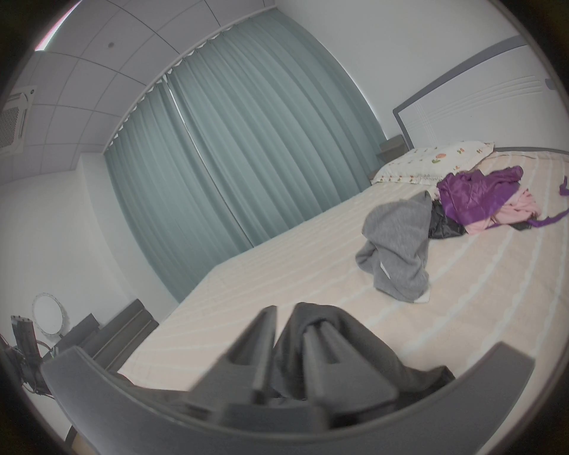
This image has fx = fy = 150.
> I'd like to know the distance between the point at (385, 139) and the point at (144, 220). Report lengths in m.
2.98
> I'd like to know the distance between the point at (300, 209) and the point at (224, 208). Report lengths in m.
0.76
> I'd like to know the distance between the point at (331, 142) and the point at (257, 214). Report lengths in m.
0.96
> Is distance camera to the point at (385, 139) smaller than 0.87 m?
No.
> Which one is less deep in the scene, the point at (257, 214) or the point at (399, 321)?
point at (399, 321)
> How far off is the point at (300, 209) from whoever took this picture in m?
1.42
